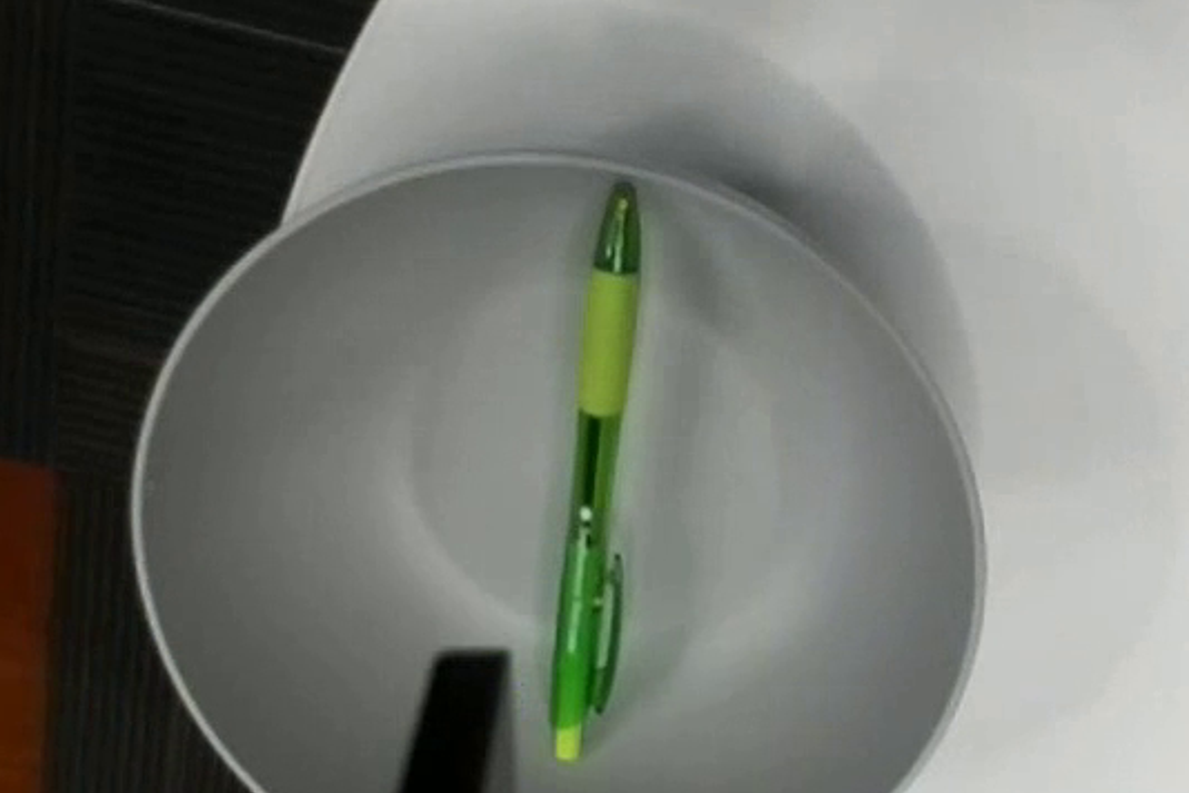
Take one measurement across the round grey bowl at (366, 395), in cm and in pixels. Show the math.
Actual span ≈ 17.1 cm
Edges: (166, 365), (959, 685)
Span in the image = √((959 - 166)² + (685 - 365)²) = 855 px
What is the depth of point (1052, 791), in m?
0.413
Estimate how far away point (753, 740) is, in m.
0.380
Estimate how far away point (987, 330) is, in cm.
36.4
